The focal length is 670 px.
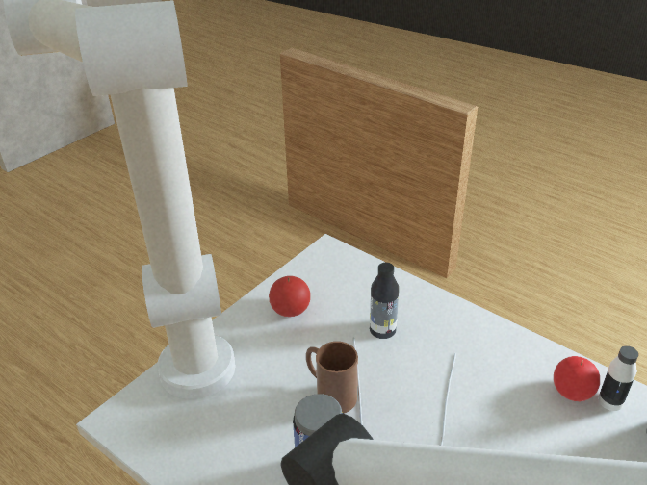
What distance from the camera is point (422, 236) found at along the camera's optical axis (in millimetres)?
2495

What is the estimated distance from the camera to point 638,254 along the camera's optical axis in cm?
262.0

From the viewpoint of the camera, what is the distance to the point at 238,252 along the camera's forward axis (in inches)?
105.25

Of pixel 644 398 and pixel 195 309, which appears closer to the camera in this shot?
pixel 195 309

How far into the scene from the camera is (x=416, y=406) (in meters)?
1.174

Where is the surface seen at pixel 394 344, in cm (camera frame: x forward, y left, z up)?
(129.2, -13.6, -19.6)

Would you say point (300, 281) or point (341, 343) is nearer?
point (341, 343)

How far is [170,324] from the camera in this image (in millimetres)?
1128

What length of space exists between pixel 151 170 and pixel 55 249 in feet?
6.499

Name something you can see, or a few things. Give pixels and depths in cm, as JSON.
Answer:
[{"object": "mug", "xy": [336, 381], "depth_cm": 111.1}]

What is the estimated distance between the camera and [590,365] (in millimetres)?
1147

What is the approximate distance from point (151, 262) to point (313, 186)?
1.737 meters

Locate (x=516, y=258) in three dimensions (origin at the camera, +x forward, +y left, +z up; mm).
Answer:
(2614, -758, -62)

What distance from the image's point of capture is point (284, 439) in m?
1.127

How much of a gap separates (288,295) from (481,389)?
402mm

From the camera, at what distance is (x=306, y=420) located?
0.971 metres

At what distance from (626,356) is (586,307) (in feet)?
4.520

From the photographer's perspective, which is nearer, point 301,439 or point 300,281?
point 301,439
